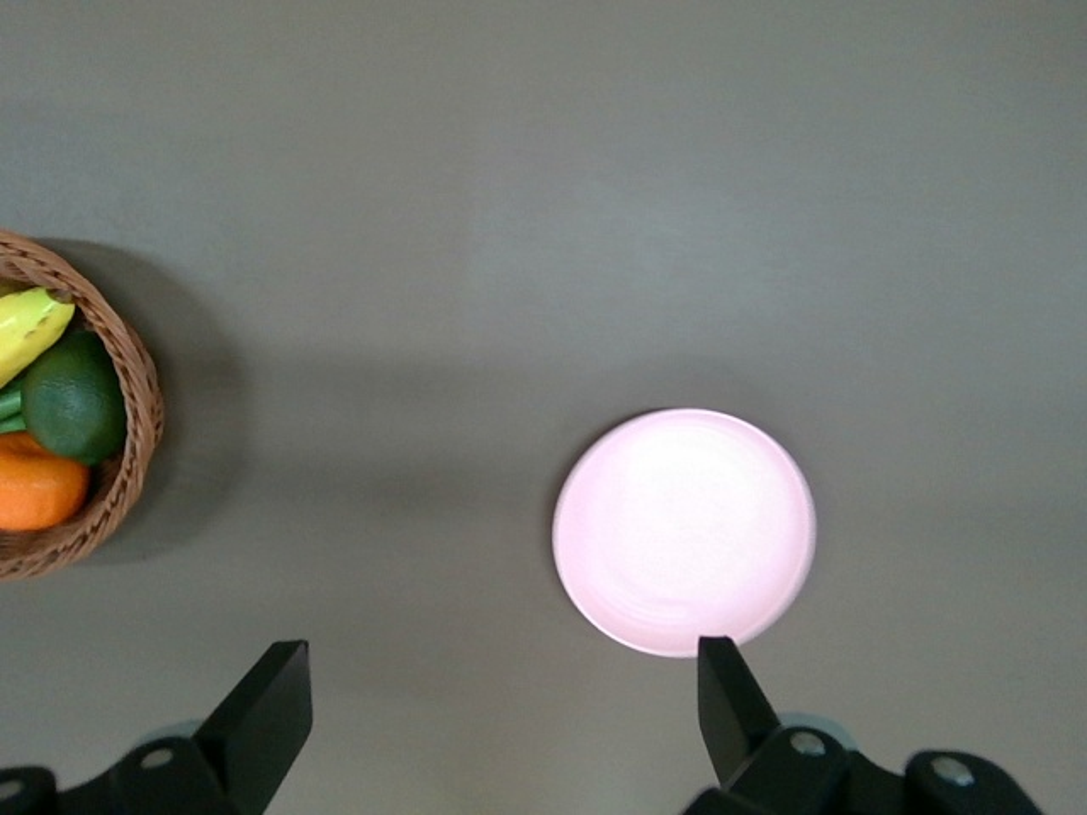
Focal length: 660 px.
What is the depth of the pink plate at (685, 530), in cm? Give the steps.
Actual span: about 19.8 cm
Opposite edges: (554, 533), (814, 533)
Span in the image = 814 - 554 = 260 px
Distance = focal length * actual span / span in the image = 660 * 19.8 / 260 = 50.3 cm
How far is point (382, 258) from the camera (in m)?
0.484
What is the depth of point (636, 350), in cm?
49.6
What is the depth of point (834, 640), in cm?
53.4
